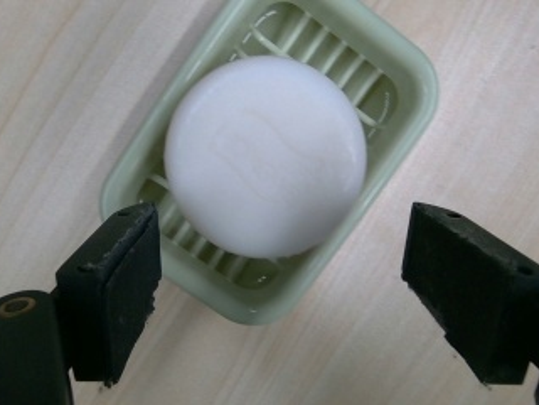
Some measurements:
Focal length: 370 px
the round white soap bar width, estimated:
0.06m.
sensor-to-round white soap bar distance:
0.11m.
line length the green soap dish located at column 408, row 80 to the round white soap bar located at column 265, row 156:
0.06m.
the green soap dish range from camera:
0.13m.
